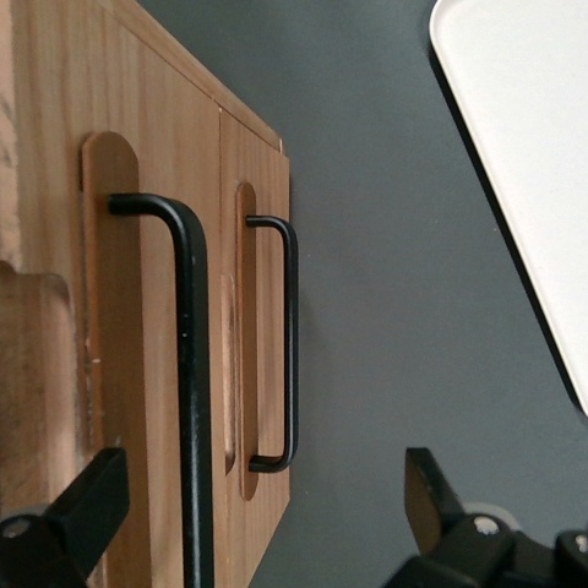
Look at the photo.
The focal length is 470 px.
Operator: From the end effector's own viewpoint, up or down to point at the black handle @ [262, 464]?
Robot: Looks like down.
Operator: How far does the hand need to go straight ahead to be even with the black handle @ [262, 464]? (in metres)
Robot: About 0.151 metres, forward only.
